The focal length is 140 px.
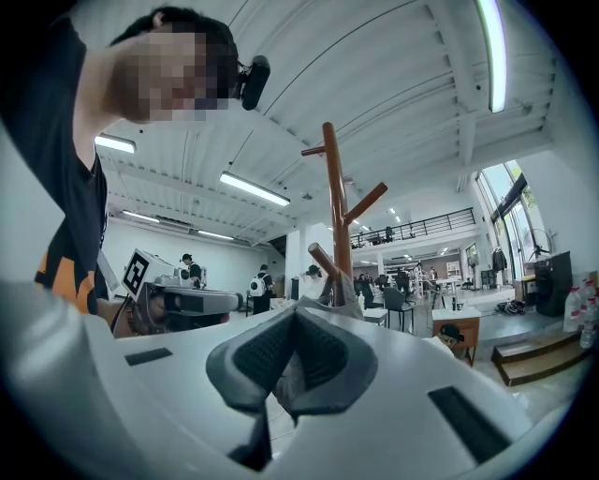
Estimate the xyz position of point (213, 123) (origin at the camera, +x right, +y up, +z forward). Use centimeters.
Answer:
(-97.4, 131.5, 120.1)

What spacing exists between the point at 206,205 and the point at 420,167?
4474mm

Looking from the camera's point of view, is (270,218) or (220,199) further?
(270,218)

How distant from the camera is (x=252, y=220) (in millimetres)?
3981

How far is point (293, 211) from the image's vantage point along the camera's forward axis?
3.44 meters

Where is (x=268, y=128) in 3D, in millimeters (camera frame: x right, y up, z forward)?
(-335, 1186, 1290)

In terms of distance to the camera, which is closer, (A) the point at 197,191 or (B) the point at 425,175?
(B) the point at 425,175

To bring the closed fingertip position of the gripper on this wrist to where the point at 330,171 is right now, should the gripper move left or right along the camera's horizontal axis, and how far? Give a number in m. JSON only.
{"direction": "right", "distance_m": 0.077}

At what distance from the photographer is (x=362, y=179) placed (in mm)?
2194

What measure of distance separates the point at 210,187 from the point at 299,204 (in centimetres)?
190.3

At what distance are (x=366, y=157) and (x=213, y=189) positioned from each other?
2.78 m

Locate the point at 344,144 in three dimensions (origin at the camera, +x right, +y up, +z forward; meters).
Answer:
(0.586, 1.195, 1.568)

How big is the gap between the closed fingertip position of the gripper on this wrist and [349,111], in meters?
1.80

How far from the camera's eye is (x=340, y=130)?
4.529ft

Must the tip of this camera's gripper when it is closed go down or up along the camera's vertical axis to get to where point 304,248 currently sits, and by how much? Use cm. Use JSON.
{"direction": "down", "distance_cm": 20.3}

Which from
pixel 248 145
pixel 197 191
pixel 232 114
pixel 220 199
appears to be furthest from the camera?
pixel 220 199

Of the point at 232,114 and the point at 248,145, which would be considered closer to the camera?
the point at 232,114

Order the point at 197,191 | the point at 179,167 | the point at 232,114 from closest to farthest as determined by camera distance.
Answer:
1. the point at 232,114
2. the point at 179,167
3. the point at 197,191

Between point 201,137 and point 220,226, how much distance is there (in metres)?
3.12

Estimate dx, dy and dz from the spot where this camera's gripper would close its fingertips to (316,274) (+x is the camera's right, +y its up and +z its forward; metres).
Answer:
(0.316, -0.573, 2.298)

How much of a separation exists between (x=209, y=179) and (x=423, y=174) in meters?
3.67

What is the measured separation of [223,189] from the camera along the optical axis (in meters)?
2.53

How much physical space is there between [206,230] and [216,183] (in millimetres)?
2294

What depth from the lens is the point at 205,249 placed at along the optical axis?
13.398 feet

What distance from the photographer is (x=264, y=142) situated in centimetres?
155.4

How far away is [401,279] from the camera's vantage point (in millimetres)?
3573

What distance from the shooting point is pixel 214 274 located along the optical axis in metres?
4.04
